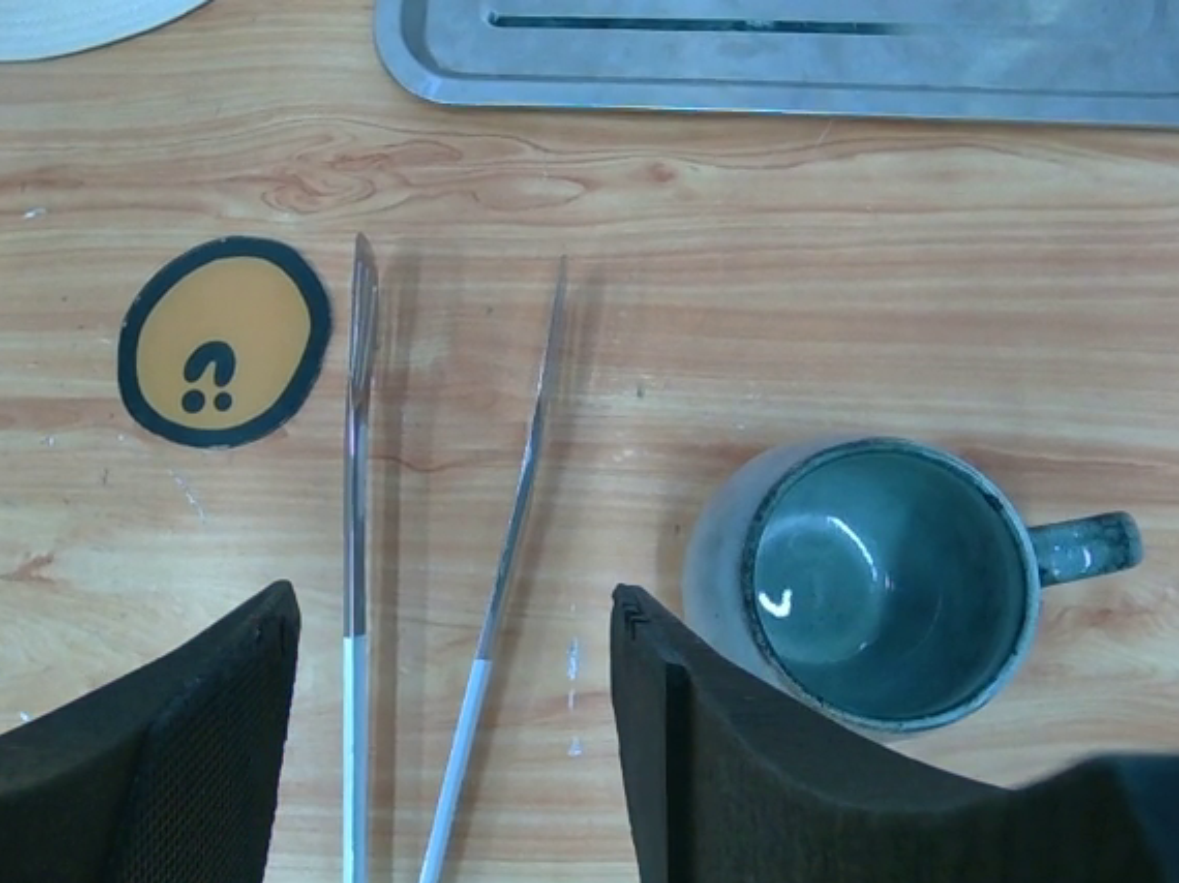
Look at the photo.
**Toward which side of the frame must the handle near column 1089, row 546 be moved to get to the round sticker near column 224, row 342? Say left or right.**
left

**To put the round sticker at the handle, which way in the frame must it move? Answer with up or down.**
down

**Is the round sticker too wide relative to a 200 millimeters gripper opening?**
No.

